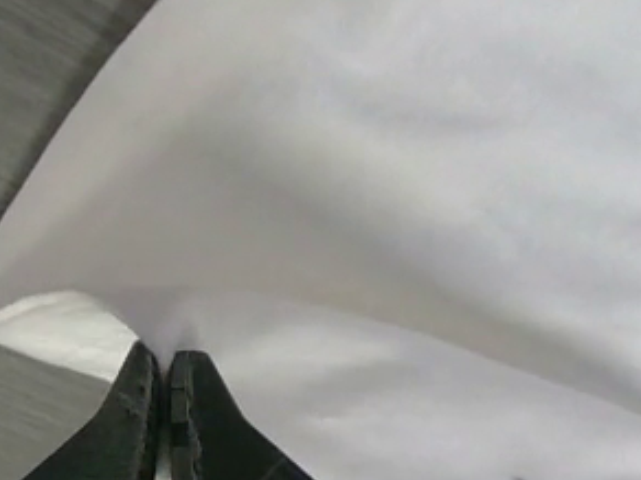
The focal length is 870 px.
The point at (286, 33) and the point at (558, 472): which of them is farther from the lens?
the point at (558, 472)
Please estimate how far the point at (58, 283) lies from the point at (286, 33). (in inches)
3.5 inches
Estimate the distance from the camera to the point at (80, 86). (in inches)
7.8 inches
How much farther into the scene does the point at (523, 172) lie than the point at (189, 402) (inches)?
4.8 inches
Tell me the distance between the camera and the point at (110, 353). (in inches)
9.4 inches
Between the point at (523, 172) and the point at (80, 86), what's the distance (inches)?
4.6 inches
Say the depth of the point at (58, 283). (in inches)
8.8 inches
